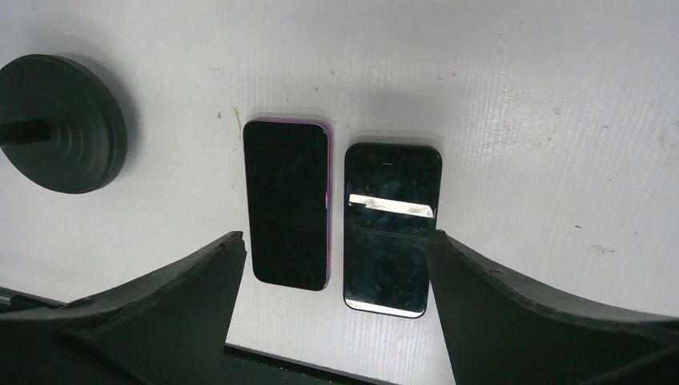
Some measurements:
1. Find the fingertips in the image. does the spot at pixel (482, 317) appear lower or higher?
lower
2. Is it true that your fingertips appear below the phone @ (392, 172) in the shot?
yes
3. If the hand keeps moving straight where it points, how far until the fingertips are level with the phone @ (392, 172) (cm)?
9.5
